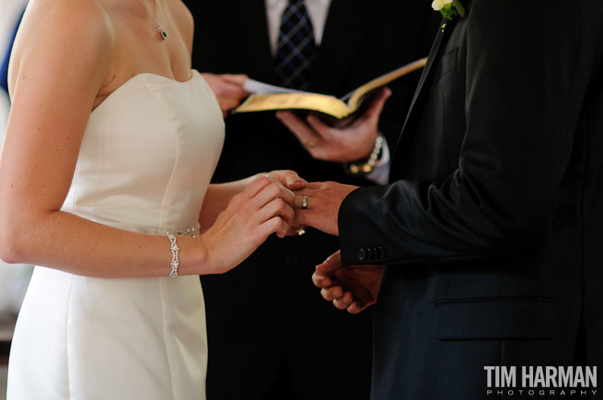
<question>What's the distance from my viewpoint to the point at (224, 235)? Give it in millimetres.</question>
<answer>~1366 mm.</answer>
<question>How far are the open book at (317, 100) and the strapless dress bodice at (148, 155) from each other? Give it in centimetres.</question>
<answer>~43.9 cm.</answer>
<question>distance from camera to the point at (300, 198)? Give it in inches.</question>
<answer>~55.9 in.</answer>
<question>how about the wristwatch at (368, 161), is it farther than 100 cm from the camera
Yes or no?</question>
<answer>Yes.</answer>
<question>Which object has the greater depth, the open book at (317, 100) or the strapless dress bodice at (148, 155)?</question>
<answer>The open book.</answer>
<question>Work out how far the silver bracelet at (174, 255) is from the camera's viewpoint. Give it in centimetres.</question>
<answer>~133.0 cm.</answer>
